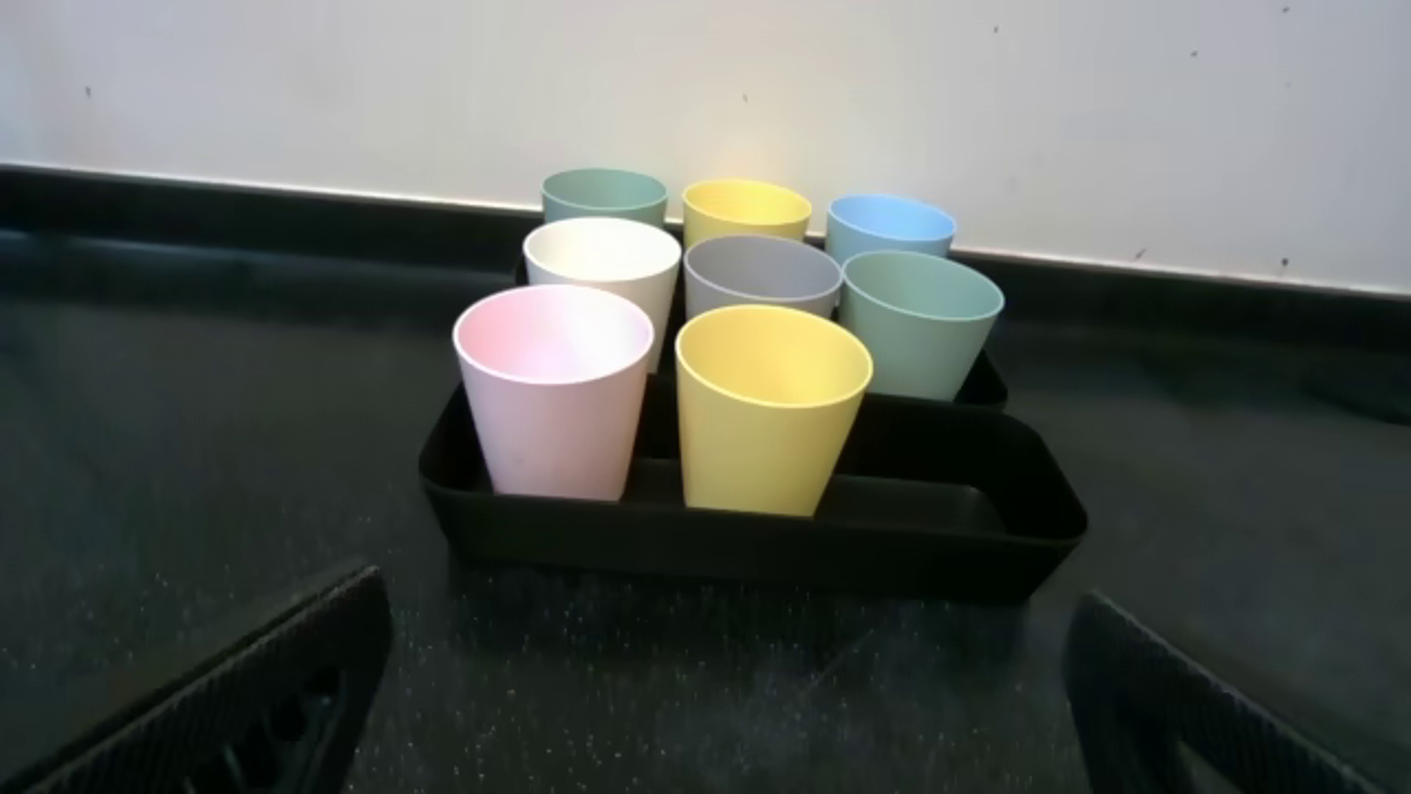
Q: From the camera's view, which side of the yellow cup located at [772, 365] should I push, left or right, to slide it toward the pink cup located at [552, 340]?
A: right
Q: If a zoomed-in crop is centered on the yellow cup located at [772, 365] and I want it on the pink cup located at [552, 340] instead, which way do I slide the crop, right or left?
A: left
